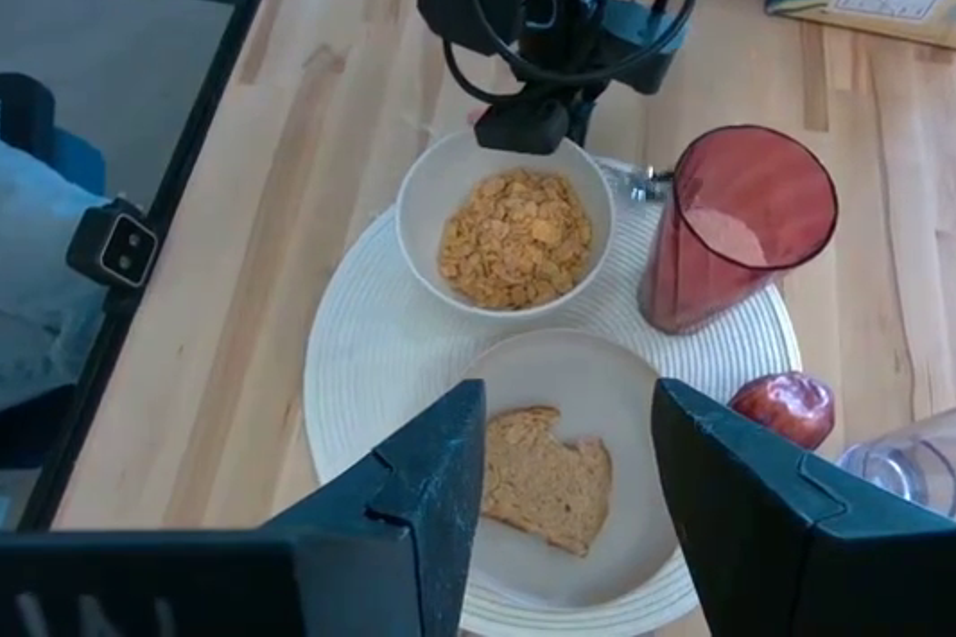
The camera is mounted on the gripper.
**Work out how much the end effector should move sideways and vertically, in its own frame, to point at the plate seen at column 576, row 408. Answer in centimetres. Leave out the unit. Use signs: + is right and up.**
[2.2, -15.8]

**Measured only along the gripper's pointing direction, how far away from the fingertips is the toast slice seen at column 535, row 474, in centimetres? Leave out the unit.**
23.9

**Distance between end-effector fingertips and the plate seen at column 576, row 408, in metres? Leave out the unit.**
0.320

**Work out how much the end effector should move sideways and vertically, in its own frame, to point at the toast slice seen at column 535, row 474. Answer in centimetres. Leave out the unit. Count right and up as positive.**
[-0.8, -18.7]

